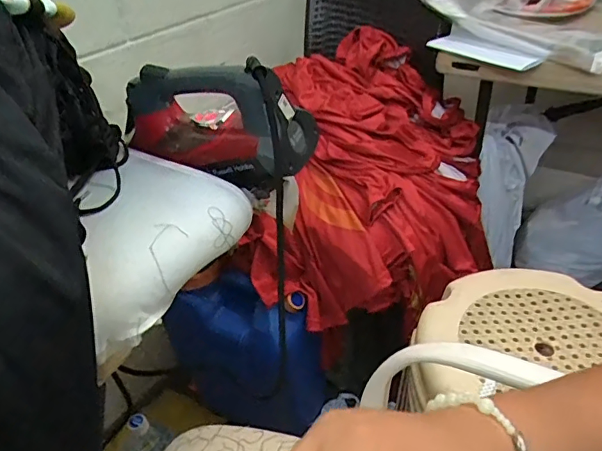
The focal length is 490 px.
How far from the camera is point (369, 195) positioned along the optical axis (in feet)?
2.836

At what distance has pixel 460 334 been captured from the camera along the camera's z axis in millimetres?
663

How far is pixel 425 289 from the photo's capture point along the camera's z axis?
88.2 centimetres

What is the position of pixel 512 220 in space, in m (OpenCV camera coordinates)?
(0.538, -0.014, 1.240)

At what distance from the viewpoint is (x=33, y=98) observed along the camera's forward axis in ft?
1.269

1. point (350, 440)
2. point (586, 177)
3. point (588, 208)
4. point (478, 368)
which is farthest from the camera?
point (586, 177)

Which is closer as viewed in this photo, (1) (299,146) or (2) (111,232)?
(2) (111,232)

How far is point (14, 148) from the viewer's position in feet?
1.155

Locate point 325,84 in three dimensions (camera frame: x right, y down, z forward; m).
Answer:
(0.051, -0.300, 1.037)

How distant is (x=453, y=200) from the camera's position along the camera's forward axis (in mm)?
928

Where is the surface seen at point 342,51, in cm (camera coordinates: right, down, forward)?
(9.6, -40.3, 112.7)

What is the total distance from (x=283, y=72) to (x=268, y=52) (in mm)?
75

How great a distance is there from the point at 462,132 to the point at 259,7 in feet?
1.672

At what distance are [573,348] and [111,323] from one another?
561 mm

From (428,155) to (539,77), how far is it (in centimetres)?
22.9

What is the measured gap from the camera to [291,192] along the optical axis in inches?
27.28

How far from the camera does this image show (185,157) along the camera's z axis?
2.030 feet

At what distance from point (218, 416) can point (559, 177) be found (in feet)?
4.005

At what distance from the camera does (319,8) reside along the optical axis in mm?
1149

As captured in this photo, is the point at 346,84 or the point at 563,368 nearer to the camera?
the point at 563,368

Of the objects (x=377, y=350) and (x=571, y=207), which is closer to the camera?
(x=377, y=350)

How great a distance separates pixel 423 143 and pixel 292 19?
17.35 inches

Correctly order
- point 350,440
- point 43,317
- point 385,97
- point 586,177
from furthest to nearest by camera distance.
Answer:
point 586,177 > point 385,97 > point 43,317 > point 350,440
